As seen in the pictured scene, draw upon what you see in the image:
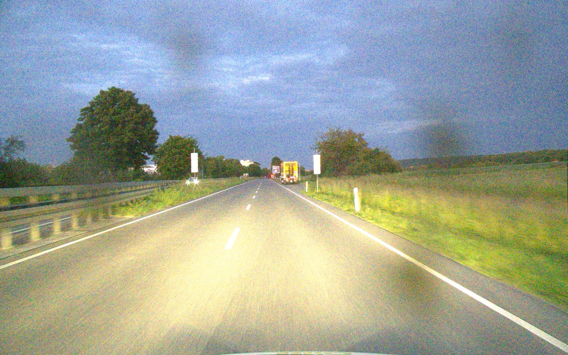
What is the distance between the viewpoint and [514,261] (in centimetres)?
854

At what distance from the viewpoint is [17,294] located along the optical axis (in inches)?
243

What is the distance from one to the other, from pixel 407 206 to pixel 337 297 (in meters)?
13.7

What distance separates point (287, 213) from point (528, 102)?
1457cm

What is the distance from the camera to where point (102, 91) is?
66396 millimetres

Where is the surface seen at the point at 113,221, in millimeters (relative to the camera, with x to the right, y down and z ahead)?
(-6017, 1534, 16413)

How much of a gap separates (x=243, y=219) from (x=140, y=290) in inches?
428

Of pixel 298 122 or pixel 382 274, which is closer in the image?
pixel 382 274

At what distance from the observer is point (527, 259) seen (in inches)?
346

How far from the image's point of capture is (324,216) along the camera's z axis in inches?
715

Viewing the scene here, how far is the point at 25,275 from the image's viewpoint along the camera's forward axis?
24.3 ft

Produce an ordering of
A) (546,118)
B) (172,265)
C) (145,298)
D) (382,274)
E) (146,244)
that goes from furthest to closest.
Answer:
1. (146,244)
2. (172,265)
3. (382,274)
4. (145,298)
5. (546,118)

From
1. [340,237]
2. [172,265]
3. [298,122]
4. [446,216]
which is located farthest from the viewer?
[298,122]

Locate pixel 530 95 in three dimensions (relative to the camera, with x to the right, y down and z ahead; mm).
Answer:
(2820, -878, 5568)

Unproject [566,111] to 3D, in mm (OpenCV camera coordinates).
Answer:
(3183, -692, 5478)

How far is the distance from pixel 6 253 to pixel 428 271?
8.16m

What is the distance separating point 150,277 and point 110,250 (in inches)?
120

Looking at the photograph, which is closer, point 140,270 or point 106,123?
point 140,270

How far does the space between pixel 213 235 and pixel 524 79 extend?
891 centimetres

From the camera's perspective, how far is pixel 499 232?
1180 centimetres

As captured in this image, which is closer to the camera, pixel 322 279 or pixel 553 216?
pixel 322 279

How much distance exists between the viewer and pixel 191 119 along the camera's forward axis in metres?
43.4

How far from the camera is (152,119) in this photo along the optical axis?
69436 millimetres
